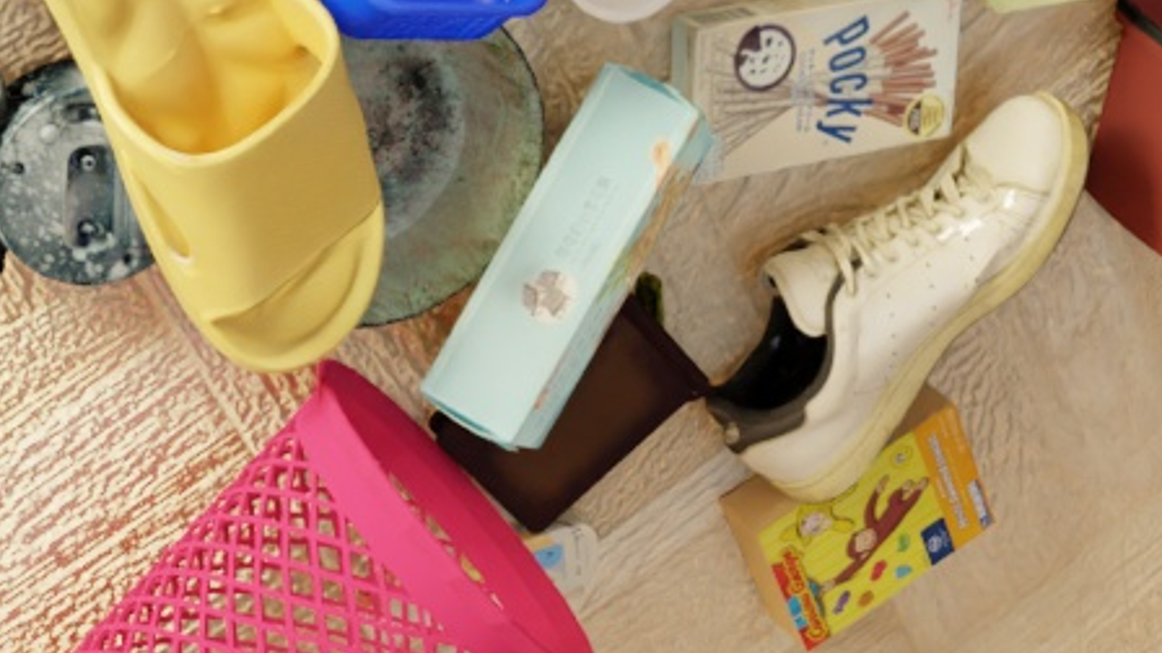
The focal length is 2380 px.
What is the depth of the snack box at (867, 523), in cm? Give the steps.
Opposite edges: (751, 579), (979, 467)
Physical size parallel to the image plane ≈ 13.4 cm
Apparent size = √((979 - 751)² + (579 - 467)²) = 254 px
Depth = focal length · physical size / apparent size = 2380 · 13.4 / 254 = 125.6 cm
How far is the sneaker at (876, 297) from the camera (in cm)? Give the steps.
Opposite edges: (1055, 95), (744, 465)
Physical size parallel to the image plane ≈ 23.9 cm
Apparent size = √((1055 - 744)² + (465 - 95)²) = 483 px
Depth = focal length · physical size / apparent size = 2380 · 23.9 / 483 = 117.8 cm
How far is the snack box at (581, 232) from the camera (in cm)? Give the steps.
Opposite edges: (669, 86), (471, 433)
Physical size parallel to the image plane ≈ 18.0 cm
Apparent size = √((669 - 471)² + (433 - 86)²) = 400 px
Depth = focal length · physical size / apparent size = 2380 · 18.0 / 400 = 107.1 cm
